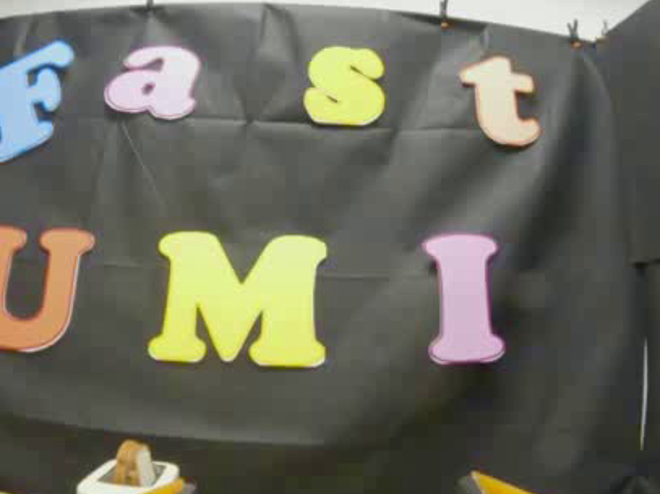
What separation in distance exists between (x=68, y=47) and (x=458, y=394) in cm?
143.5

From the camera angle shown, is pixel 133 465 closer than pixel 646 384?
Yes

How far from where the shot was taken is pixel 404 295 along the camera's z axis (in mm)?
1054

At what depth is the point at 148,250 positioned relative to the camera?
108.0cm

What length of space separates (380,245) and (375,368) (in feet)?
0.951

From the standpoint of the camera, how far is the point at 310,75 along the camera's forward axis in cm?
124.3

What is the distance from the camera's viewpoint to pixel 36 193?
113.0cm

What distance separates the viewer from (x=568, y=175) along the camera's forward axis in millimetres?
1163

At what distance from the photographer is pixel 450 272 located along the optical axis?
1.069m

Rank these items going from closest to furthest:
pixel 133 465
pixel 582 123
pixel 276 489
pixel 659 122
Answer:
pixel 133 465
pixel 276 489
pixel 659 122
pixel 582 123

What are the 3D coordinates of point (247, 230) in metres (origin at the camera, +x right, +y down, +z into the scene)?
(-0.172, -0.040, 1.102)

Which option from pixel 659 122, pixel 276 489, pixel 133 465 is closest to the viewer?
pixel 133 465

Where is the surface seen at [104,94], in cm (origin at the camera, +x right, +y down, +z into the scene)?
(-57.0, -45.3, 122.1)

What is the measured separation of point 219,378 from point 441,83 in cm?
93.9

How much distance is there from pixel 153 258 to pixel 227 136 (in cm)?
35.9

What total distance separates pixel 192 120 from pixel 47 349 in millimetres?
675

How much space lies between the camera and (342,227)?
111.3cm

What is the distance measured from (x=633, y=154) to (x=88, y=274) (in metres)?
1.305

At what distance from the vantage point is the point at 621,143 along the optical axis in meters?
1.178

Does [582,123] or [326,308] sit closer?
[326,308]

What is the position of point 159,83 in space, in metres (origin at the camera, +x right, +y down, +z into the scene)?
(-0.424, -0.477, 1.233)

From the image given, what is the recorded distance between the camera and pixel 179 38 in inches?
50.76

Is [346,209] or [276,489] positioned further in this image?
[346,209]
